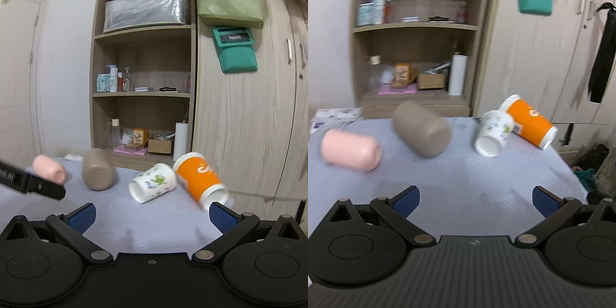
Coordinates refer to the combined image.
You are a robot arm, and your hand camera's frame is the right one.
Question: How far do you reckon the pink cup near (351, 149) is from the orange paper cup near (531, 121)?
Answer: 35.7 centimetres

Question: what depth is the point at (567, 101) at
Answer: 69.8 centimetres

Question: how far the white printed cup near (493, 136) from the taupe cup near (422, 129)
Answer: 12.3 centimetres

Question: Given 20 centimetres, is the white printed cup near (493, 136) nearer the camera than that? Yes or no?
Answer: no

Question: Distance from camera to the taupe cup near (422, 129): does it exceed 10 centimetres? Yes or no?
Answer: yes

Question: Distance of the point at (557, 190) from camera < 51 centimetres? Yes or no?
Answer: yes

